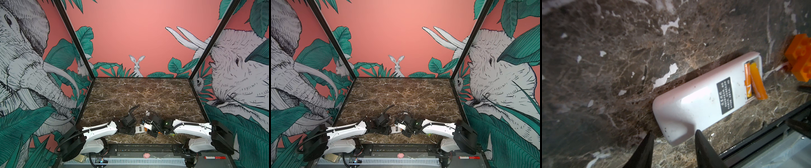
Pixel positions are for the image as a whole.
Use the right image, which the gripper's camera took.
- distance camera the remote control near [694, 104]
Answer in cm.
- Around 9.0 centimeters
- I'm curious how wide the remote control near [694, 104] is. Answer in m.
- Around 0.053 meters
